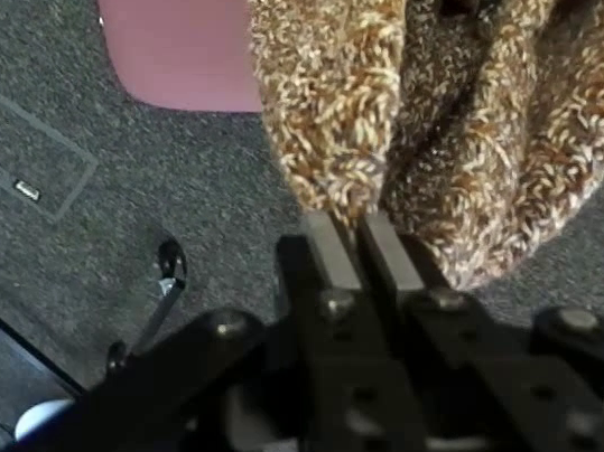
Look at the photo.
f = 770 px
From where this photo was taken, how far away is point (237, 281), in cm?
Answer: 181.9
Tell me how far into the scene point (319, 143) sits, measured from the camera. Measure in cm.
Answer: 16.6
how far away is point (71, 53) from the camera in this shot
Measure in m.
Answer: 1.509
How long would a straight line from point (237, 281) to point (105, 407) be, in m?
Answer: 1.729
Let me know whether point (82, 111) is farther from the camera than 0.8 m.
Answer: Yep
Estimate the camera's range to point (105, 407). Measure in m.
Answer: 0.099
